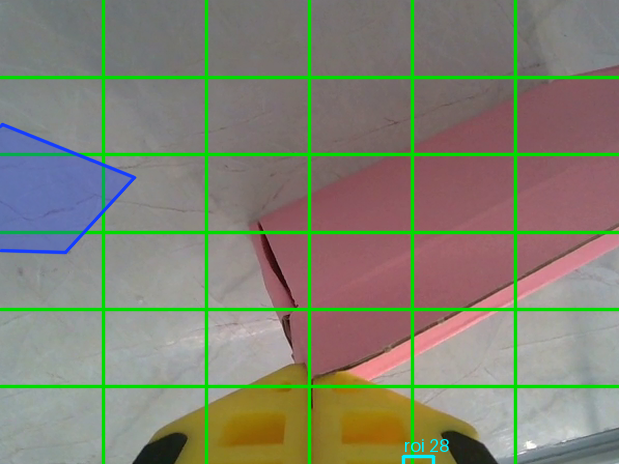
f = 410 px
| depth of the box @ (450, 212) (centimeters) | 14.8 |
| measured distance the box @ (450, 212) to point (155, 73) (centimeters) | 15.6 |
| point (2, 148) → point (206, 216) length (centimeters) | 10.2 |
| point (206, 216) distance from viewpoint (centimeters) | 22.2 |
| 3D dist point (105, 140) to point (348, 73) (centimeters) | 13.1 |
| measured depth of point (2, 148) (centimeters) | 19.5 |
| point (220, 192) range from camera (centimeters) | 22.0 |
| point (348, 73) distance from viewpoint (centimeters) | 22.1 |
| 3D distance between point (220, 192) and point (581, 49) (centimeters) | 23.3 |
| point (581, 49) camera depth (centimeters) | 24.6 |
